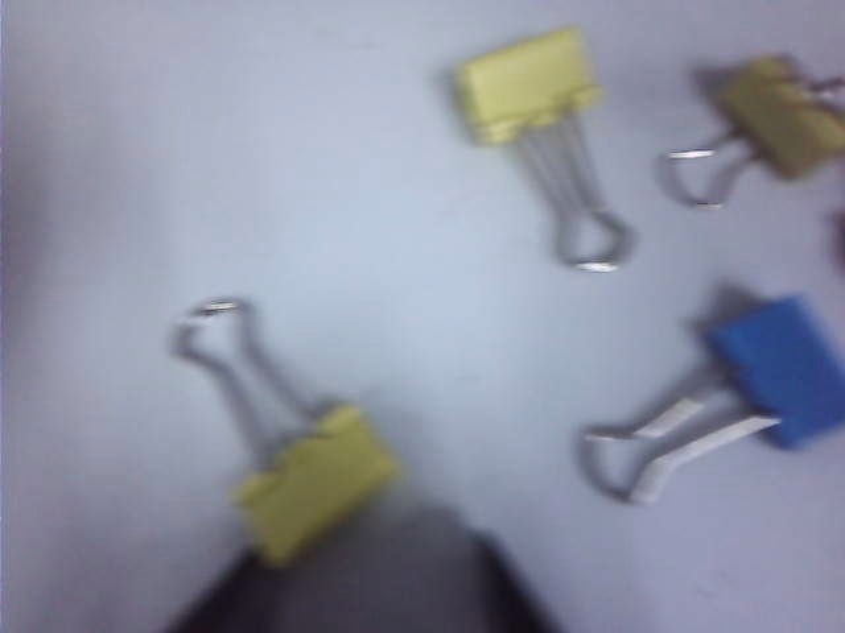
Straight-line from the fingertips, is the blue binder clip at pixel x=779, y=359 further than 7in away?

no

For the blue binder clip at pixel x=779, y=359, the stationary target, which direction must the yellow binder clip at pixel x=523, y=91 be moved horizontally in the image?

right

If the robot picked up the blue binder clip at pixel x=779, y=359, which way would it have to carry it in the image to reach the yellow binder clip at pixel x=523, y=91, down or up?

up

